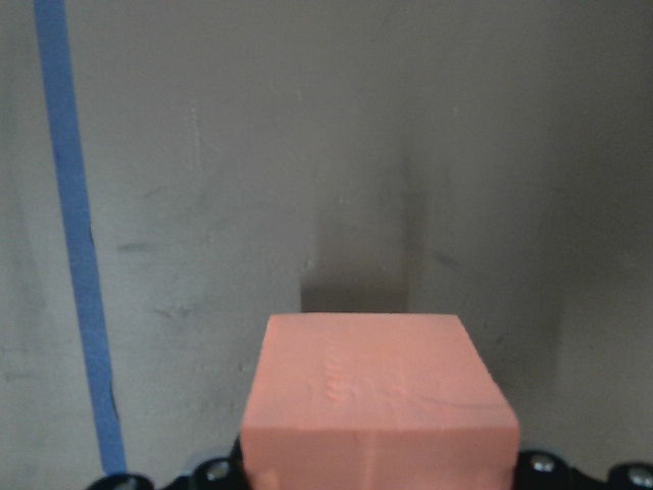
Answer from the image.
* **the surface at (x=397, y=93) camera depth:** 155 millimetres
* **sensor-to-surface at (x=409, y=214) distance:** 165 millimetres
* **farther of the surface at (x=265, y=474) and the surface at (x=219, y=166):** the surface at (x=219, y=166)
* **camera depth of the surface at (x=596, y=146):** 158 millimetres
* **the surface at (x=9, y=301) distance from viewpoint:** 175 millimetres
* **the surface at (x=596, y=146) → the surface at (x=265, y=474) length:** 144 millimetres
